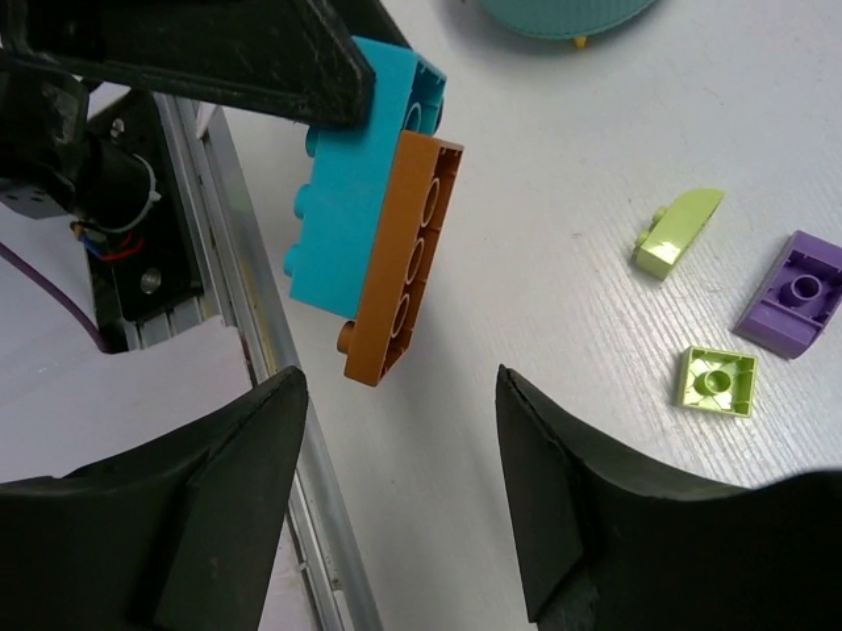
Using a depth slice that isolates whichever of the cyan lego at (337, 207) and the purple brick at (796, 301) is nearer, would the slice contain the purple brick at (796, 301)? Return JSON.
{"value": "no"}
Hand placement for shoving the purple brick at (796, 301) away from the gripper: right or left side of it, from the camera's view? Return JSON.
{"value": "left"}
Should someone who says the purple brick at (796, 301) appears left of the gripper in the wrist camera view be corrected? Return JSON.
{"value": "yes"}
